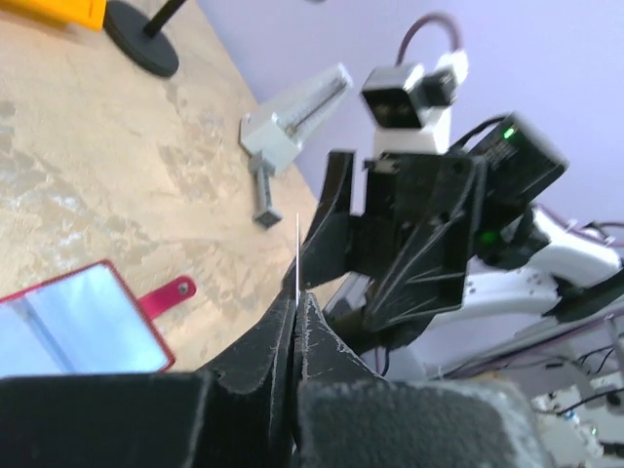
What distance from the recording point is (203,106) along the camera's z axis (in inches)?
23.20

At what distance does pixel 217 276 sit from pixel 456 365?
1.974 ft

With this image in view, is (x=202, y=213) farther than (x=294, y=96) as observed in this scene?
No

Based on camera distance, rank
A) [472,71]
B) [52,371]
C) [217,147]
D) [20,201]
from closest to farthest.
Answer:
[52,371]
[20,201]
[217,147]
[472,71]

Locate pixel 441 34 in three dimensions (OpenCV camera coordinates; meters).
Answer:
(0.221, -0.364, 0.677)

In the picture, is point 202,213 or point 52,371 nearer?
point 52,371

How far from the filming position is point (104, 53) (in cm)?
45.0

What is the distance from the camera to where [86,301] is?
27.3 centimetres

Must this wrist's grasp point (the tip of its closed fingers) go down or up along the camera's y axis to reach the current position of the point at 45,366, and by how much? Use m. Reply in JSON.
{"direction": "down", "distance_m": 0.055}

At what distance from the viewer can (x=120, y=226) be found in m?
0.344

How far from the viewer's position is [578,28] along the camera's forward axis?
0.608 meters

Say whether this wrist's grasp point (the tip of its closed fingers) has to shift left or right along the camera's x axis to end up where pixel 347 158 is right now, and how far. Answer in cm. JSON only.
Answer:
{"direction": "right", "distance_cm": 3.0}

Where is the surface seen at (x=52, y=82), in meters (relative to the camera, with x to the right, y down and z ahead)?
(-0.255, -0.148, 0.360)

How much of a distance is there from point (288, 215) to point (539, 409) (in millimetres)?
1134

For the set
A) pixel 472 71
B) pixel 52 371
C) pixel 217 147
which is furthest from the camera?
pixel 472 71

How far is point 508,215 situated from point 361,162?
0.460 meters

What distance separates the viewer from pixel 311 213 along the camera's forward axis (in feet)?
2.458

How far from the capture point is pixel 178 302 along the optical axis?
0.333 m

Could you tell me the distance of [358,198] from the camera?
31.47 inches

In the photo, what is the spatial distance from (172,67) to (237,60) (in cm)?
30.7

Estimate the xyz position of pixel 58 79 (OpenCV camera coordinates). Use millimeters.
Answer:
(-254, -154, 367)

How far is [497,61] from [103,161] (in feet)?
2.104

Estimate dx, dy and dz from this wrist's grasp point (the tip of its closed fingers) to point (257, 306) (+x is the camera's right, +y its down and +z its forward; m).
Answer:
(-0.064, 0.059, 0.310)

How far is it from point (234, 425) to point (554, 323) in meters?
0.829

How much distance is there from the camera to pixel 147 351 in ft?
0.956

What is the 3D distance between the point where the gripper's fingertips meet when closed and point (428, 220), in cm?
12.1

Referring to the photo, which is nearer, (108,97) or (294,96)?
(108,97)
